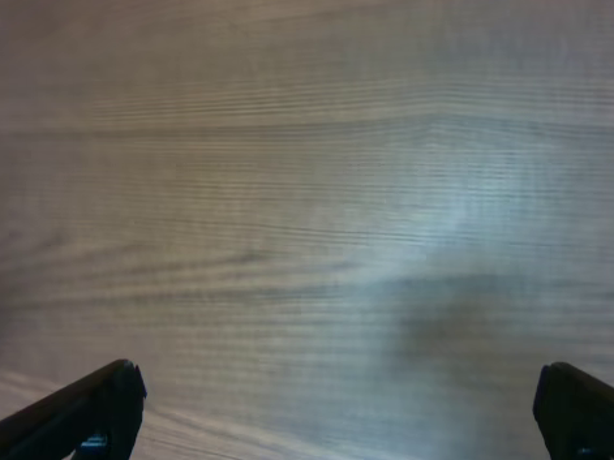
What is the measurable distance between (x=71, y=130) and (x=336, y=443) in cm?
33.2

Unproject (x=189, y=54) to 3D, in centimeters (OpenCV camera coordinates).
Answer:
(-9.2, -14.0, 34.2)

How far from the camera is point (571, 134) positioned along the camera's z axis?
0.242 metres

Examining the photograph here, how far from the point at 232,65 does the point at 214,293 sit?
173 mm

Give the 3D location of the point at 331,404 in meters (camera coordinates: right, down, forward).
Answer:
(0.017, 0.115, 0.278)

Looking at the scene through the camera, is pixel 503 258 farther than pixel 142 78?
No

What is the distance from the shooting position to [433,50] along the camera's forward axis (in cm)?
27.5

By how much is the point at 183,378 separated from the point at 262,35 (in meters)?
0.262

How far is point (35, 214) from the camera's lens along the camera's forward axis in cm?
38.2

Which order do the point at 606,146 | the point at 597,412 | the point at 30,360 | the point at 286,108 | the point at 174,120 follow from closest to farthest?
the point at 597,412 → the point at 606,146 → the point at 286,108 → the point at 174,120 → the point at 30,360

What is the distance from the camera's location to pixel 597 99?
238 millimetres

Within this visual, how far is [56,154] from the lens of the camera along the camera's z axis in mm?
381

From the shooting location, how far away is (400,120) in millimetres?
279

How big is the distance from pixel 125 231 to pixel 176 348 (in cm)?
10.2

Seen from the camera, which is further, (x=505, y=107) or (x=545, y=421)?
(x=505, y=107)

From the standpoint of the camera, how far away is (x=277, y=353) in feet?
0.967

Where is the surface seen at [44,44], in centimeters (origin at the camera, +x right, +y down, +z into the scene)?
(-23.6, -16.7, 39.8)

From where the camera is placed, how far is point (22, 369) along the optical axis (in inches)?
14.63

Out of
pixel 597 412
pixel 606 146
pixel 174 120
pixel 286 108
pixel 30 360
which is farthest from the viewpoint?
pixel 30 360

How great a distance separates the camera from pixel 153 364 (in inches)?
12.92

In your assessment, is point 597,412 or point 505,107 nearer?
point 597,412

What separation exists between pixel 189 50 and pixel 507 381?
1.086ft

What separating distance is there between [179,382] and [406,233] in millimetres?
199
